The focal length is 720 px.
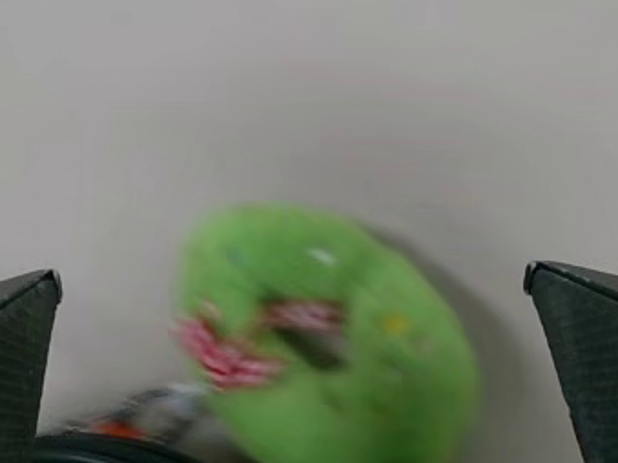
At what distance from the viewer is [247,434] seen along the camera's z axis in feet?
0.530

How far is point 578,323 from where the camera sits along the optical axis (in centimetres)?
9.9

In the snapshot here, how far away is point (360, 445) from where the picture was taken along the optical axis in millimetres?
152

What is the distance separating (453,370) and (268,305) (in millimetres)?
45

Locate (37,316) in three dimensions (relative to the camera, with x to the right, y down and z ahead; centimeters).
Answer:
(-3.6, 1.1, 9.3)

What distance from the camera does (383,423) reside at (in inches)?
6.06

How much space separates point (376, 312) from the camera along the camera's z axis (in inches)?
6.62

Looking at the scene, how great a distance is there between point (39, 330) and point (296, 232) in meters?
0.096

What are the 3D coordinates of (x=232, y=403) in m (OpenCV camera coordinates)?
(-0.018, 0.039, 0.163)

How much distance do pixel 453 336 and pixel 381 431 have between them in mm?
28

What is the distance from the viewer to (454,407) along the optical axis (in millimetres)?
157

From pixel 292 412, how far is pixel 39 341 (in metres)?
0.076

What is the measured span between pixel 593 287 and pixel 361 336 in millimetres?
76

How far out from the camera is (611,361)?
9.0cm

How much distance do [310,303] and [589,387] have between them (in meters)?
0.087

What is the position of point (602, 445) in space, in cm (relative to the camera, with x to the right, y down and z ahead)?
(3.5, 2.6, 9.1)

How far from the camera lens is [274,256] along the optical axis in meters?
0.179

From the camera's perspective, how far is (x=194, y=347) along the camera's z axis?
172 mm
